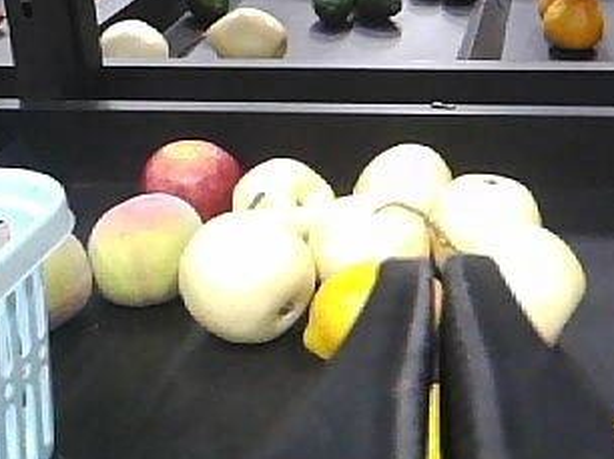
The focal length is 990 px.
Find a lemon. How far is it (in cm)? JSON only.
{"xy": [340, 301], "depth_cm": 58.7}
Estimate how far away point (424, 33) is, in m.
1.310
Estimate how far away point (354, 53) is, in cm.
123.1
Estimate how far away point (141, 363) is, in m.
0.625
